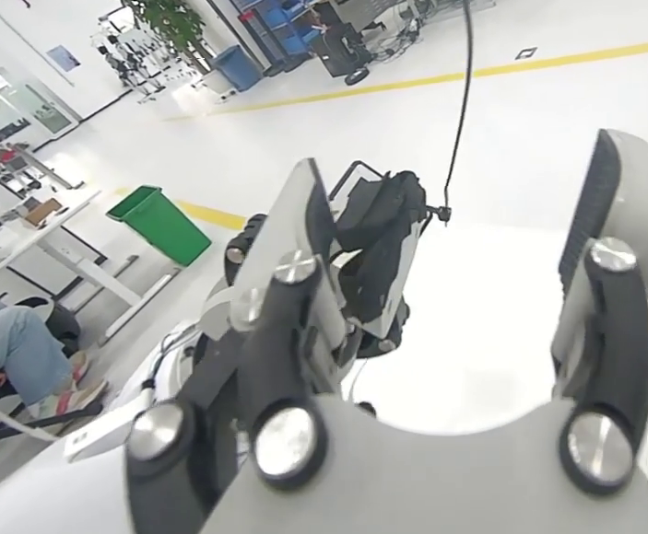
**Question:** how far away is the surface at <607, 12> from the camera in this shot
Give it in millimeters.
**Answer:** Looks like 1866 millimeters.

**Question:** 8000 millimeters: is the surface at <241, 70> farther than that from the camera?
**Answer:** nope

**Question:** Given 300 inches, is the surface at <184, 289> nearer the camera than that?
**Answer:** yep

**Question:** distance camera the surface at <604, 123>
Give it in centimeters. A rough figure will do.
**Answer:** The depth is 142 centimeters.

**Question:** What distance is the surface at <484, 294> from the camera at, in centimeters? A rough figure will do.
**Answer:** I'd estimate 53 centimeters.

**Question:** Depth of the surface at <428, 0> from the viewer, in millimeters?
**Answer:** Roughly 3754 millimeters.

